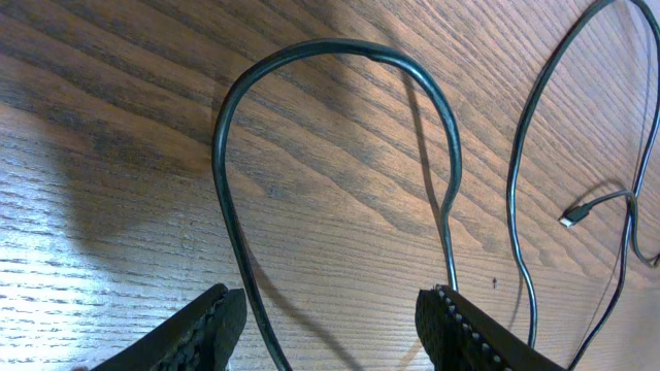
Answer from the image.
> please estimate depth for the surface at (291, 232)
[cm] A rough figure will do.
approx. 15 centimeters
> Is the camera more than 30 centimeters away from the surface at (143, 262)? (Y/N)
N
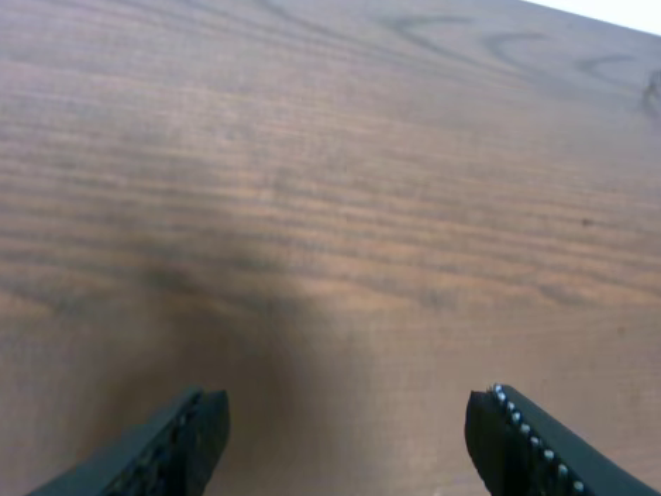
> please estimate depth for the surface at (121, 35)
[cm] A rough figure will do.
approx. 28 centimeters
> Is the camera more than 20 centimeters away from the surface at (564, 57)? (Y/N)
Y
